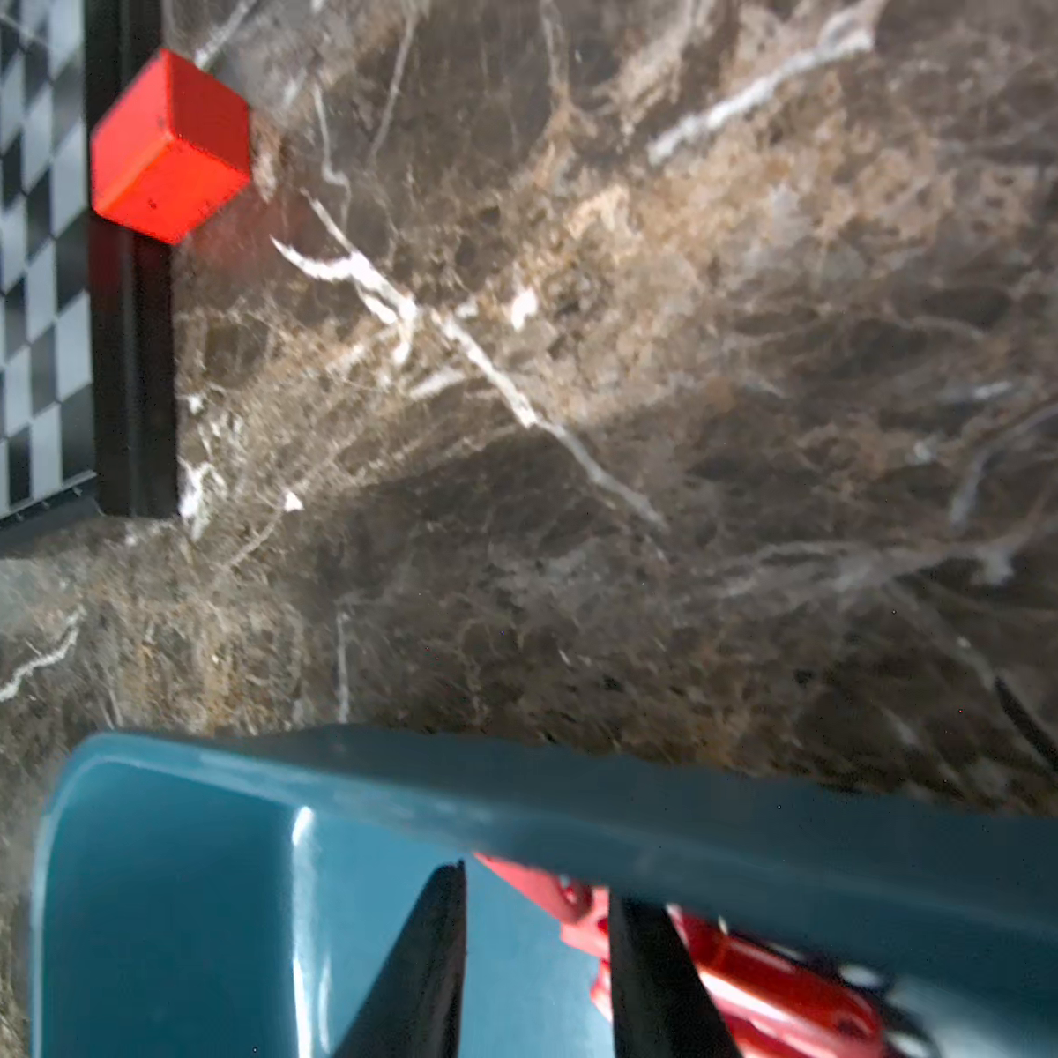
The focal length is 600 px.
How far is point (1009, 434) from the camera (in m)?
0.093
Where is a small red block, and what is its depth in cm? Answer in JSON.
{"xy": [167, 145], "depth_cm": 19.3}
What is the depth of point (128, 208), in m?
0.220
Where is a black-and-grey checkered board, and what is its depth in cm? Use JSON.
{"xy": [33, 137], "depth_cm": 25.5}
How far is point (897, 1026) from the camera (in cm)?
9.6
